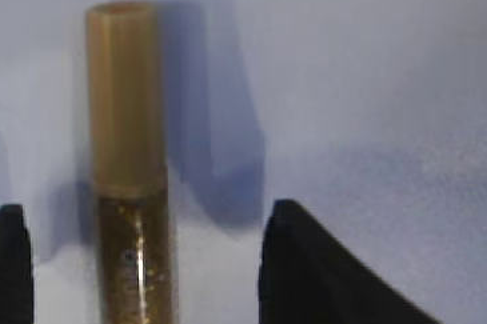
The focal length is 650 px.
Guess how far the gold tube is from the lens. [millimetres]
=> approximately 117 millimetres
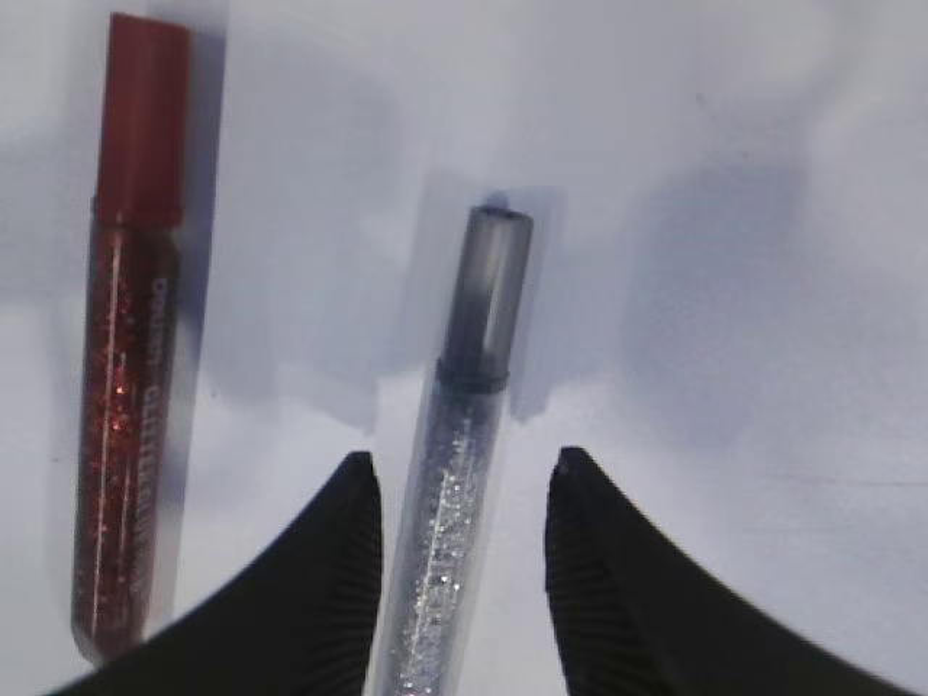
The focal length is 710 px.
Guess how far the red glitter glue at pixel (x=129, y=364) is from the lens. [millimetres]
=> approximately 127 millimetres
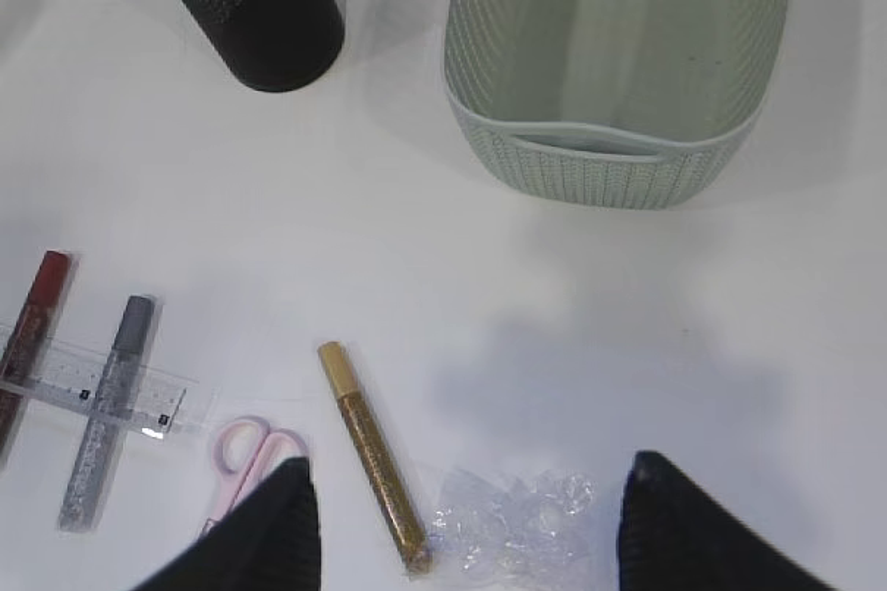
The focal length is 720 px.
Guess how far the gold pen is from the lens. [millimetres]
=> approximately 364 millimetres
